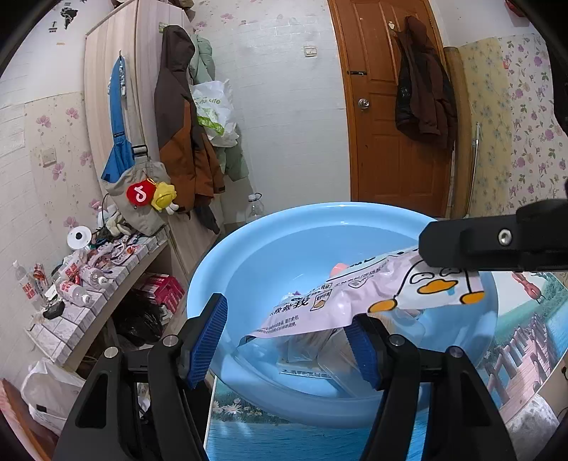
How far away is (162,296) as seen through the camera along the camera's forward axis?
864 mm

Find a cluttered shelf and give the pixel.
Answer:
[88,269]

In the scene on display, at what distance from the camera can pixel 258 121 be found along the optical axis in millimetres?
1334

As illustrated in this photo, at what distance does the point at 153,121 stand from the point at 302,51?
106.8 centimetres

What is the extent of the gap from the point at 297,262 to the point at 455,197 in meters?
1.803

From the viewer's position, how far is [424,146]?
129.6 cm

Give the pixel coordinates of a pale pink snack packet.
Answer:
(359, 298)

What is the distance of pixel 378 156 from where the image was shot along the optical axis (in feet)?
4.554

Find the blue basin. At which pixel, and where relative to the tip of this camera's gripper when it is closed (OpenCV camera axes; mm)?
(248, 269), offset (-36, -4, 92)

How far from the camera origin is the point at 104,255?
66.0 centimetres

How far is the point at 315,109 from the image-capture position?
1.274 meters

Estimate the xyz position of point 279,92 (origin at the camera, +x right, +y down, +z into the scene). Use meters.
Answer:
(-0.026, -0.979, 1.226)

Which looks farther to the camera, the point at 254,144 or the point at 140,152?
the point at 254,144

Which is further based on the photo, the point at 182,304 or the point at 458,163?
the point at 458,163

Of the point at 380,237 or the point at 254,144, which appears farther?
the point at 254,144

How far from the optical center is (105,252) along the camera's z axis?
2.181ft

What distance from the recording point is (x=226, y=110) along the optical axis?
3.023 feet

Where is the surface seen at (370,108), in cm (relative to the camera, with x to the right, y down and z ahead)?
(60.1, -90.3, 122.6)

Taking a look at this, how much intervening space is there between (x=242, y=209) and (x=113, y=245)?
1.056 m

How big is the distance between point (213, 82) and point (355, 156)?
1.043 m
